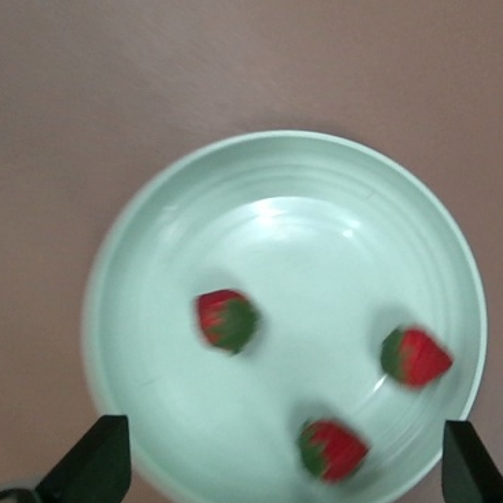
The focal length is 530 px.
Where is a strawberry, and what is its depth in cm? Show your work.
Pixel: (412, 359)
Opposite edges: (388, 335), (433, 380)
Span in the image = √((433 - 388)² + (380 - 335)²) = 64 px
Actual span ≈ 3.1 cm
Distance from the camera = focal length · actual span / span in the image = 530 · 3.1 / 64 = 25.7 cm
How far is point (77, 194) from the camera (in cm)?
29.0
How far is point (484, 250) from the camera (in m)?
0.291
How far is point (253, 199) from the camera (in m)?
0.284
